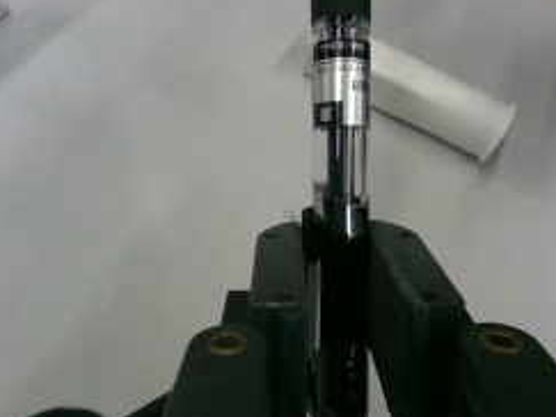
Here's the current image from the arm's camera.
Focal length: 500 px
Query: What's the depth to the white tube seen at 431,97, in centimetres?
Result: About 20.2 cm.
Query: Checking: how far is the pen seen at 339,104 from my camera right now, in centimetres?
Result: About 8.5 cm.
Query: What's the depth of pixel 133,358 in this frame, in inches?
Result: About 6.1 in.
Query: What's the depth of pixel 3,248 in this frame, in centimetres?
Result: About 16.7 cm.
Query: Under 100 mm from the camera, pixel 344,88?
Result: Yes.
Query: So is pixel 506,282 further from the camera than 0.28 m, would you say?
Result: No.
